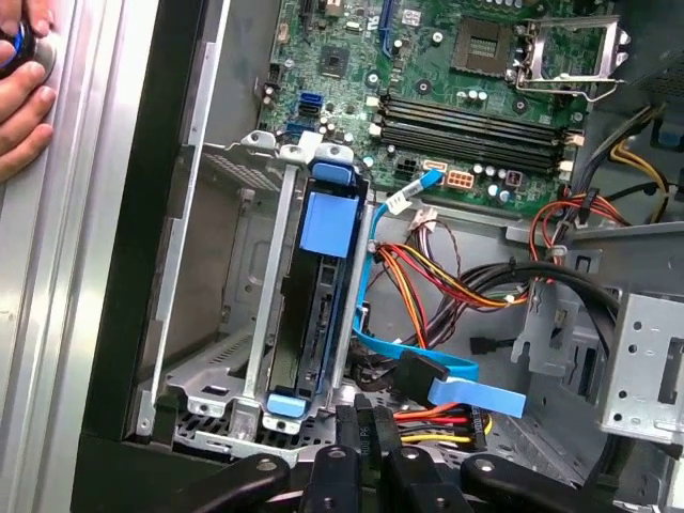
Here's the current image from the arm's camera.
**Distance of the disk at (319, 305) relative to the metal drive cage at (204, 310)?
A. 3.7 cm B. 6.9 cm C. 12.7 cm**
C

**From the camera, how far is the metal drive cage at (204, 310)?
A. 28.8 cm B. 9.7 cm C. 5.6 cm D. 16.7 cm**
A

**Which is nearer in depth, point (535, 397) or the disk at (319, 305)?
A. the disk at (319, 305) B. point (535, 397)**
A

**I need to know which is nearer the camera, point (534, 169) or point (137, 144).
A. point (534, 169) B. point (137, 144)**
B

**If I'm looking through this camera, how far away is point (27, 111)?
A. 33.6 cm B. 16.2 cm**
A

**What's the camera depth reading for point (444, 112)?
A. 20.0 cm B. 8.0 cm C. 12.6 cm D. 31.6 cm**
D

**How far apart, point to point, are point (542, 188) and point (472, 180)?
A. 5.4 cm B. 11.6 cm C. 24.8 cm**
A

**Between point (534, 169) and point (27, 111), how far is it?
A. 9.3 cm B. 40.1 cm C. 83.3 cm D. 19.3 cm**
B

